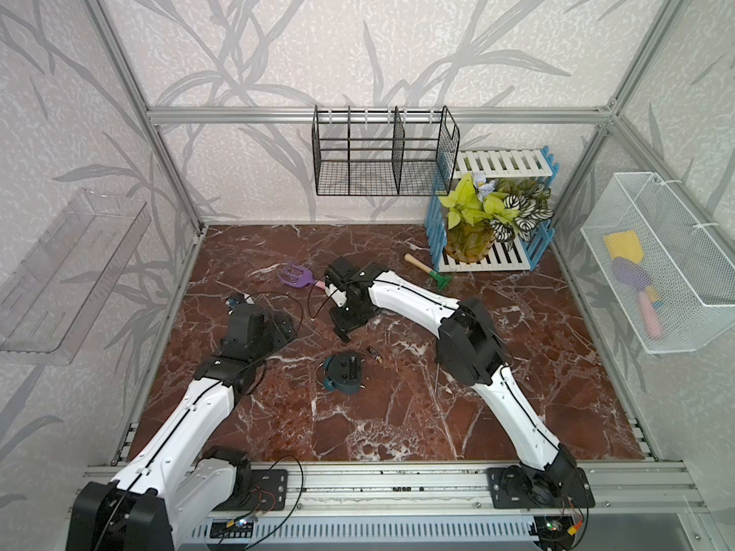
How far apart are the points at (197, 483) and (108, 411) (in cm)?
43.1
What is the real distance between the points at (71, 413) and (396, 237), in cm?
91.0
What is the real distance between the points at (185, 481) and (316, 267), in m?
0.646
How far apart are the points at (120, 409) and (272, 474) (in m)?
0.419
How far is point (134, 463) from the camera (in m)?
0.443
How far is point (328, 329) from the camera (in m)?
0.990
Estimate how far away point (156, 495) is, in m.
0.415
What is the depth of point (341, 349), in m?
0.953
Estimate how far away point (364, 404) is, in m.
0.869
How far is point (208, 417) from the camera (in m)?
0.522
